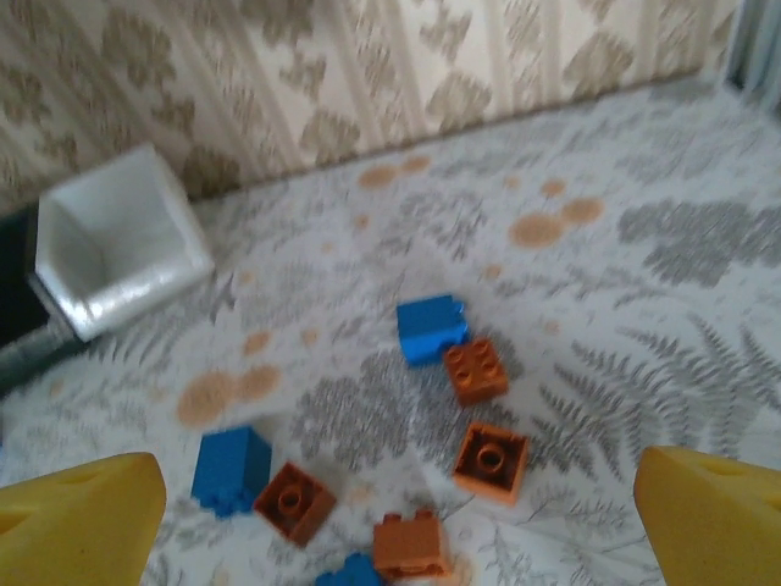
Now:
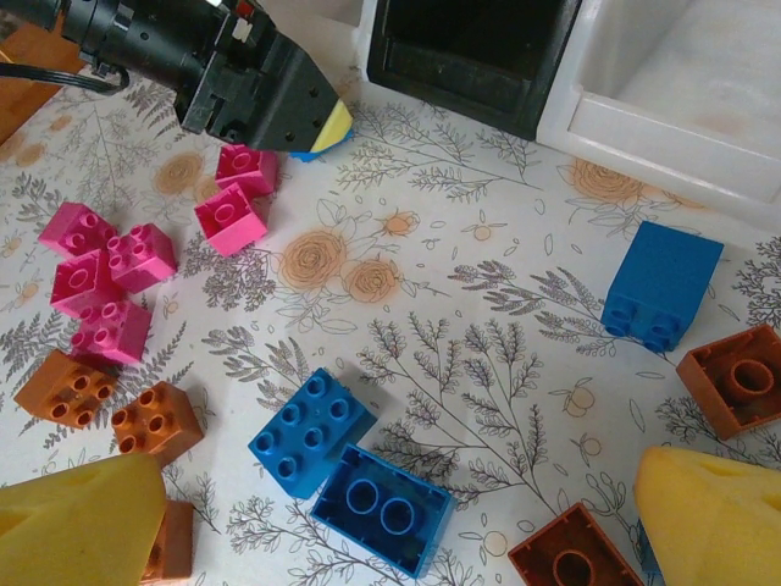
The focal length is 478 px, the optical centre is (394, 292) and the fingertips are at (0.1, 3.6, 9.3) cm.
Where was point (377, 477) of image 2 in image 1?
out of view
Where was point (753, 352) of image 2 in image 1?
[290, 481]
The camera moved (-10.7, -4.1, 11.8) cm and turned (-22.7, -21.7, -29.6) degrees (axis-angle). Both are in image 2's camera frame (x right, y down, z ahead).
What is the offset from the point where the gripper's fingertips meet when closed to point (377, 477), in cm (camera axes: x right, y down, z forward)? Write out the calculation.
In image 1: out of view, so can't triangulate
Depth ≈ 19.4 cm
Right of the camera = (x - centre x) × depth / focal length = (377 - 394) × 19.4 / 478 = -0.7 cm
Down from the camera = (y - centre y) × depth / focal length = (477 - 292) × 19.4 / 478 = 7.5 cm
Offset = (right, down, depth) - fingertips = (-0.7, 7.5, 19.4) - (0.1, 3.6, 9.3) = (-0.8, 3.9, 10.1) cm
Between the fingers? no
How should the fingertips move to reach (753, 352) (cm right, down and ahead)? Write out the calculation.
In image 1: (290, 481)
Lens distortion: small
Without the rotation = (290, 481) rotated by (22.7, 21.7, 29.6) degrees = (442, 262)
Disparity in x = 442 - 753 = -311 px
Pixels from centre = 442 - 394 = 48 px
Depth = (focal length × move right - pixels from centre × move ahead) / disparity = (478 × (-10.7) - 48 × 11.8) / (-311) = (-5114.6 - 566.4) / (-311) = -5681 / (-311) = 18.3 cm
Right of the camera ≈ 14.0 cm
Down from the camera ≈ 2.3 cm
Offset = (right, down, depth) - fingertips = (14.0, 2.3, 18.3) - (0.1, 3.6, 9.3) = (13.9, -1.3, 9.0) cm
Between the fingers? no
